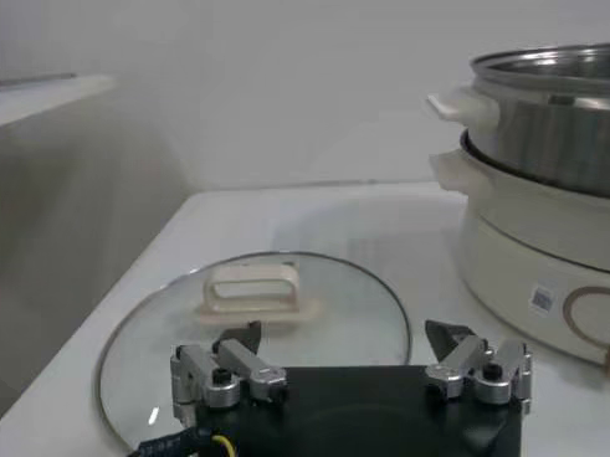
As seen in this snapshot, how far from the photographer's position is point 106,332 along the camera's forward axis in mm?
415

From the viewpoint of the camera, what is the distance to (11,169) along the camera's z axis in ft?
2.50

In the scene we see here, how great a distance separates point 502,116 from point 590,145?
7.0 cm

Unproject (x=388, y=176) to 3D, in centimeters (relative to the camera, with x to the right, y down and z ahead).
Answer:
(14.6, -9.0, 70.8)

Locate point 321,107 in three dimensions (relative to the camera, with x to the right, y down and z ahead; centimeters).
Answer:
(2.7, -19.7, 66.5)

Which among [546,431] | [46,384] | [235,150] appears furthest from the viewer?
[235,150]

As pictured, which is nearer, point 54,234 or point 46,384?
point 46,384

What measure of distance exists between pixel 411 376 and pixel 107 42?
2.288 ft

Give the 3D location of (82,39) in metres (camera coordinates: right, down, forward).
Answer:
(-0.347, -0.296, 0.651)

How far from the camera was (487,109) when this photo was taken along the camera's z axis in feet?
1.02

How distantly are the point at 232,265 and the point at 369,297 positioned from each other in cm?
17.7

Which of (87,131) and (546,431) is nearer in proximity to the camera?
(546,431)

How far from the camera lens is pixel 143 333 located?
40.4 cm

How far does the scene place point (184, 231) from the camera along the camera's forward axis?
604mm

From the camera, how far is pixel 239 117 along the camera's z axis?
0.69m

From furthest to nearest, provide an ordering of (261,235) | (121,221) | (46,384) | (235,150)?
(121,221) > (235,150) > (261,235) > (46,384)

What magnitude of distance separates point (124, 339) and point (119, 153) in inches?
17.21

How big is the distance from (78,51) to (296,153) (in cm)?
37.8

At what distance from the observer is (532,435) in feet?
0.90

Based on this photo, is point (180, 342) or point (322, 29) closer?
point (180, 342)

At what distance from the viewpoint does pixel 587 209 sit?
26.5cm

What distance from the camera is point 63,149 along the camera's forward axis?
0.74 meters

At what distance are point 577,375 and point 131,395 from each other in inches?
14.21
